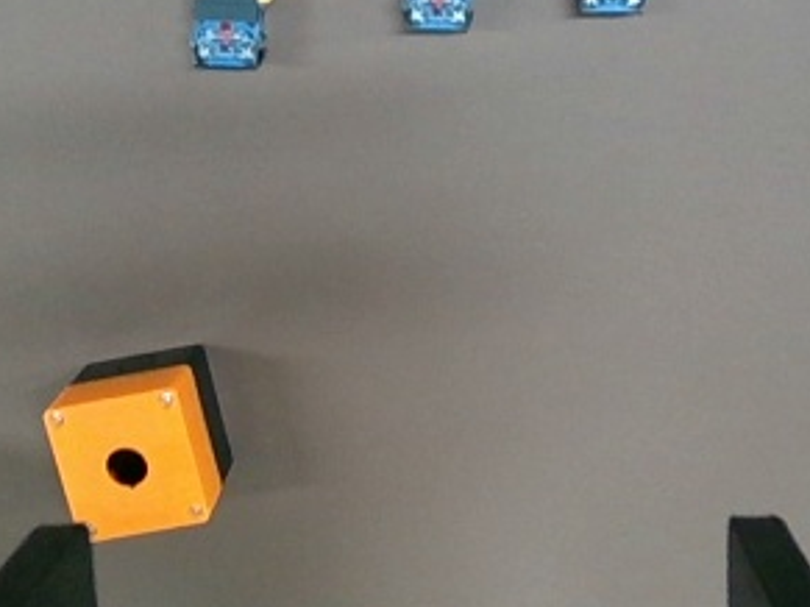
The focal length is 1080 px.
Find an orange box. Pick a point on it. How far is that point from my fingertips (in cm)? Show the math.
Where the fingertips would meet: at (411, 538), depth: about 16.4 cm
Orange box: at (137, 441), depth: about 55.8 cm
Forward = object depth - fingertip depth = 55.8 - 16.4 = 39.4 cm
Right of the fingertips: about -16.8 cm
Down from the fingertips: about 9.3 cm
Total distance = sqrt(forward^2 + right^2 + down^2) = sqrt(39.4^2 + (-16.8)^2 + 9.3^2) = 43.8 cm
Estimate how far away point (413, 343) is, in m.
0.616
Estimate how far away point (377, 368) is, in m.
0.619
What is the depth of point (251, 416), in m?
0.624
